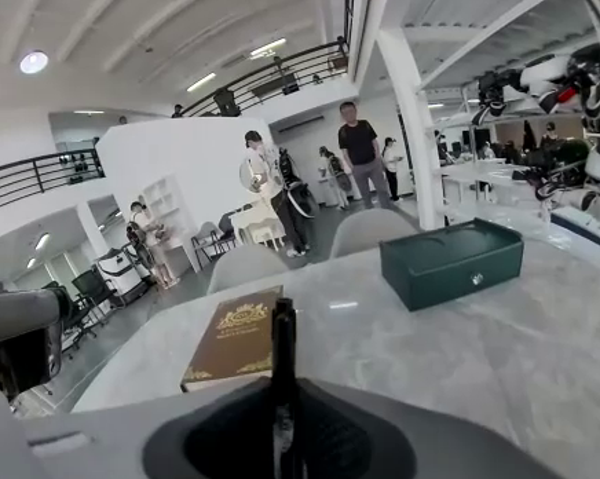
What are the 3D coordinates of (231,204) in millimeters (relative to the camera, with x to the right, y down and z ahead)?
(-1211, -653, 3637)

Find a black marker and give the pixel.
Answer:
(281, 377)

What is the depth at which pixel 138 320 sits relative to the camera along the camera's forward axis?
2417 mm

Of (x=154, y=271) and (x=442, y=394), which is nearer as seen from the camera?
(x=442, y=394)

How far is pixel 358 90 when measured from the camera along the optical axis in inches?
155.46

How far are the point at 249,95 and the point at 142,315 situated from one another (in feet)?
16.98

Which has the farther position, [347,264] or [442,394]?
[347,264]

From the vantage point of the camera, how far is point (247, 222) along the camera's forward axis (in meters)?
3.39

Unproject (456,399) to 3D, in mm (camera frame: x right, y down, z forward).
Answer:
(176, 164, 155)

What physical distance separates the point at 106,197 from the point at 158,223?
181.4 centimetres

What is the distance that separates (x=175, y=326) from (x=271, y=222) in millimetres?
2919

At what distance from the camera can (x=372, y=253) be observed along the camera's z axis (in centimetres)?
57.7

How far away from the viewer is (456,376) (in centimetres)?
18.2

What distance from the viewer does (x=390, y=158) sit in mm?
5034

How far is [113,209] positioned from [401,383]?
684.6cm

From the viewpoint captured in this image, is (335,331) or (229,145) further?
(229,145)

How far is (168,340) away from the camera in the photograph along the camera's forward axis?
0.43 meters

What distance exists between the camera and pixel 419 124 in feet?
6.54
